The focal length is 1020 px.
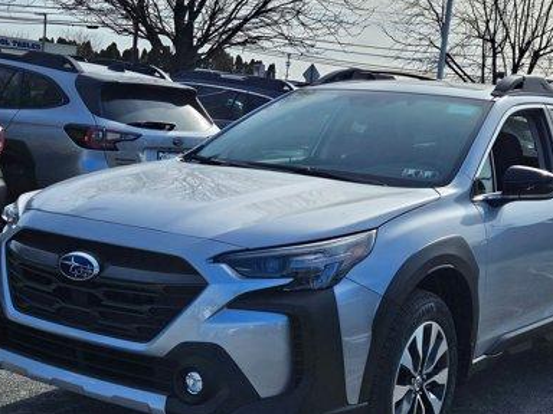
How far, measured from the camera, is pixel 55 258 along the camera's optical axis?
12.8 ft

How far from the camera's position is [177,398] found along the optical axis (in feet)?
11.9

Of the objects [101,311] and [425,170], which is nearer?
[101,311]

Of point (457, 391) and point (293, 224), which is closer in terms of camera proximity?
point (293, 224)

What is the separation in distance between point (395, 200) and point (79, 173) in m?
5.00

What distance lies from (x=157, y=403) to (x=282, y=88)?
1341cm

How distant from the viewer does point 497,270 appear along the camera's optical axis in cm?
464

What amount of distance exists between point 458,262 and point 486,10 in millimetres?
25800

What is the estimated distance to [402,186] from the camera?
448 centimetres

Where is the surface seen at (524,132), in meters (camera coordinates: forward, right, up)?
(5.32, 1.31, 0.39)

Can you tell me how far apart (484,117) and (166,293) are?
81.5 inches

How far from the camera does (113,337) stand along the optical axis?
3743 millimetres

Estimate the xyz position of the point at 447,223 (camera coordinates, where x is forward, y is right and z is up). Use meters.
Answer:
(4.27, 0.72, -0.07)

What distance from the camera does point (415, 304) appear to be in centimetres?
404

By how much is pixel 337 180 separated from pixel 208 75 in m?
14.8

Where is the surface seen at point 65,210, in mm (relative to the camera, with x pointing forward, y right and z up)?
(4054, -827, -14)

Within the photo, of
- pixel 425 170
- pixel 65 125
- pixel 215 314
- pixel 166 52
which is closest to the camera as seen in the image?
pixel 215 314

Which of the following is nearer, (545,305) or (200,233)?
(200,233)

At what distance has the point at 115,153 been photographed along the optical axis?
8.75 m

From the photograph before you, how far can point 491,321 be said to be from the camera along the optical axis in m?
4.68

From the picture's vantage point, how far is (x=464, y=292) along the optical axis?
14.6ft

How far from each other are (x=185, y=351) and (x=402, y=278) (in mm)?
890

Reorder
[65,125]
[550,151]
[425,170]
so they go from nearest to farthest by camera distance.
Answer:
[425,170] < [550,151] < [65,125]
